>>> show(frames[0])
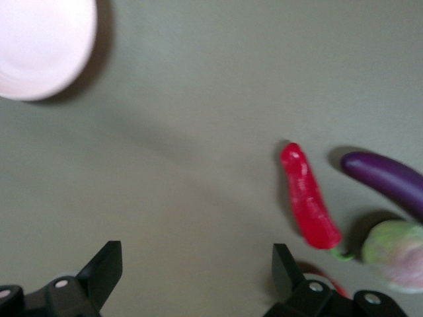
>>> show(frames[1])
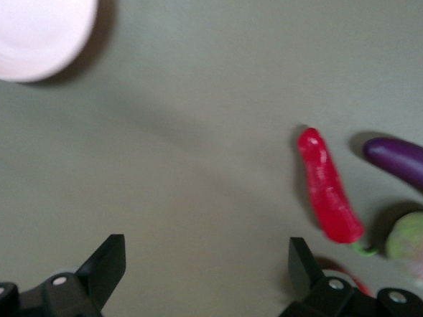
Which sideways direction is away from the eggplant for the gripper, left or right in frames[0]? left
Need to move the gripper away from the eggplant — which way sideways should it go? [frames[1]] left
